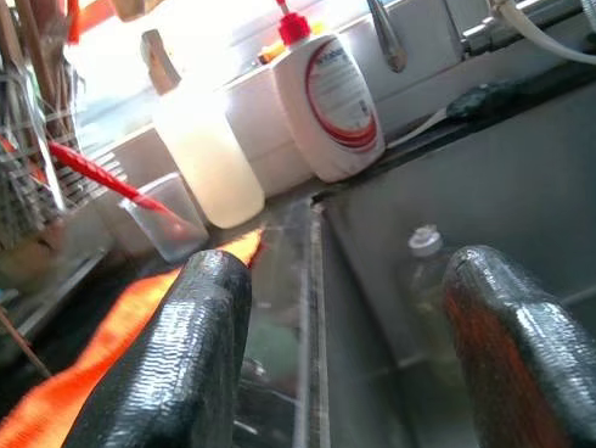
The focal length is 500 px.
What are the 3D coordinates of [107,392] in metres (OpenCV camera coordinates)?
(-0.024, 0.021, 0.060)

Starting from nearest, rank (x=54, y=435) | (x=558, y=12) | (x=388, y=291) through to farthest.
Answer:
(x=54, y=435)
(x=558, y=12)
(x=388, y=291)

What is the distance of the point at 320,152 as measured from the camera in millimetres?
473

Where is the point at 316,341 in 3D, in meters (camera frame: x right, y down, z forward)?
(0.010, 0.062, 0.252)

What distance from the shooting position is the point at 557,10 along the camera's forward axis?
42.3 centimetres

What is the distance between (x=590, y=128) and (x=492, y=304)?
455 millimetres

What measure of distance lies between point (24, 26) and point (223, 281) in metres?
0.463

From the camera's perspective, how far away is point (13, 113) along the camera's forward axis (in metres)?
0.401

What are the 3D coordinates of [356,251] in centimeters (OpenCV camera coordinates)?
(6.1, 2.8, 49.3)

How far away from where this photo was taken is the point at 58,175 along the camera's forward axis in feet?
1.375

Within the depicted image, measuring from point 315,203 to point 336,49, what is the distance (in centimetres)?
14.7

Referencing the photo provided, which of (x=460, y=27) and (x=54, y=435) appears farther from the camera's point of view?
(x=460, y=27)

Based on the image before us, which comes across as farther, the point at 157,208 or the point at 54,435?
the point at 157,208

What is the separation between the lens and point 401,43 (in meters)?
0.499

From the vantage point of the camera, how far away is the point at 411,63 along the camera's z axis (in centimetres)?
50.4

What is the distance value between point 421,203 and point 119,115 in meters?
0.394

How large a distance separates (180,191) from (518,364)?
46.2 centimetres

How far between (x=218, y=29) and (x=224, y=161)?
0.188 m

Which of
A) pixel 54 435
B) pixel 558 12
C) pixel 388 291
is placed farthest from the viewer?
pixel 388 291

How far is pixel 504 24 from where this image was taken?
433mm

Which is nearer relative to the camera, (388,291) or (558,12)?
(558,12)

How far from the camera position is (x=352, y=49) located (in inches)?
19.89

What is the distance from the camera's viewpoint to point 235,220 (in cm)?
51.5
